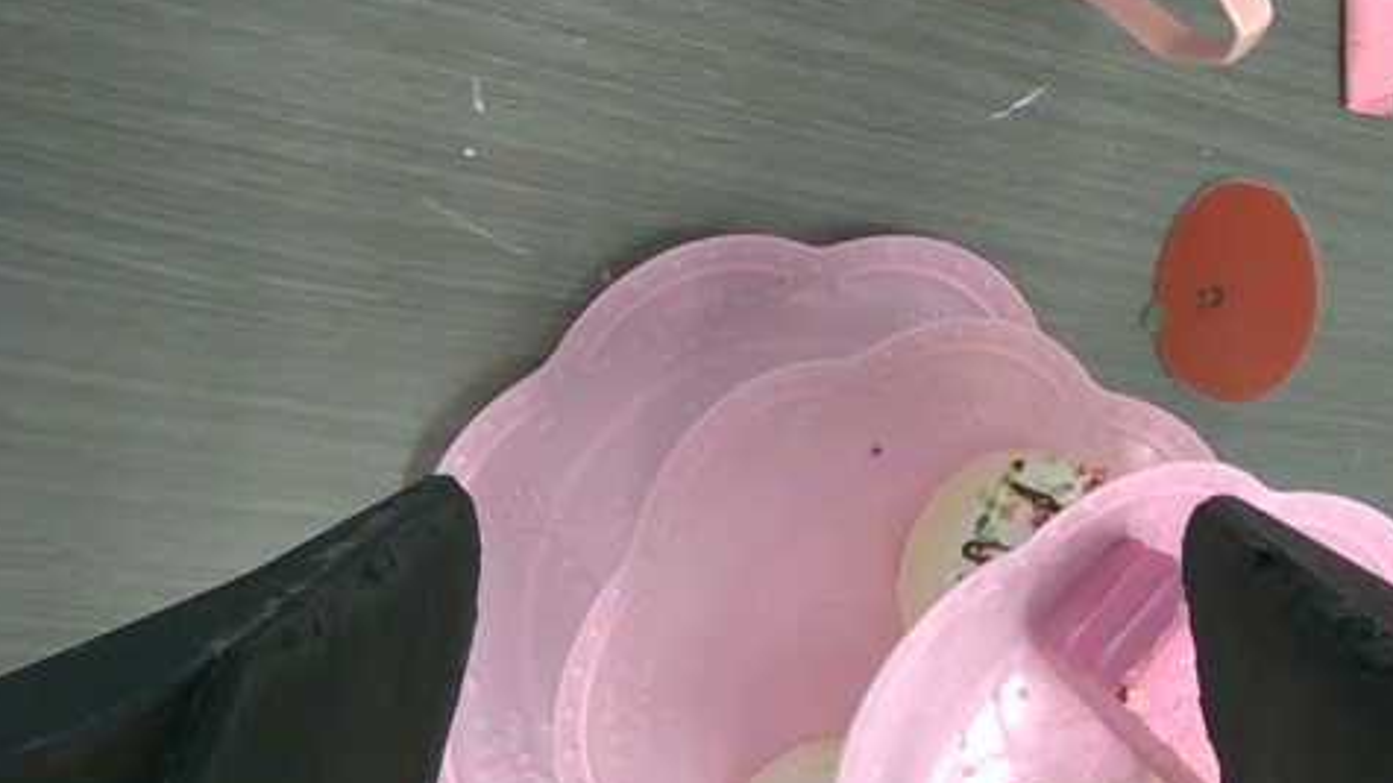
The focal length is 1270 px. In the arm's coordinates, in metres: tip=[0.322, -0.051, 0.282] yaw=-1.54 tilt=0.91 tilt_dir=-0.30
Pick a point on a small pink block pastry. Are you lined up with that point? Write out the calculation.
Small pink block pastry: pixel (1115, 626)
Spot straight below the gripper: (507, 397)
Error right in the picture ≈ 0.069 m
Error up in the picture ≈ -0.028 m
Picture right, in the arm's axes = (cos(yaw), sin(yaw)) = (cos(-1.54), sin(-1.54)) = (0.031, -1.000)
Picture up, in the arm's axes = (-sin(yaw), cos(yaw)) = (1.000, 0.031)
Move = error right × picture right + error up × picture up = 0.069 × (0.031, -1.000) + (-0.028) × (1.000, 0.031) = (-0.026, -0.070) m
Target = tip + move = (0.322, -0.051) + (-0.026, -0.070) = (0.296, -0.121) m
Length of the move = √((-0.026)² + (-0.070)²) = 0.075 m
Lined up (within 0.02 m)? 0.075 ≥ 0.02, so no
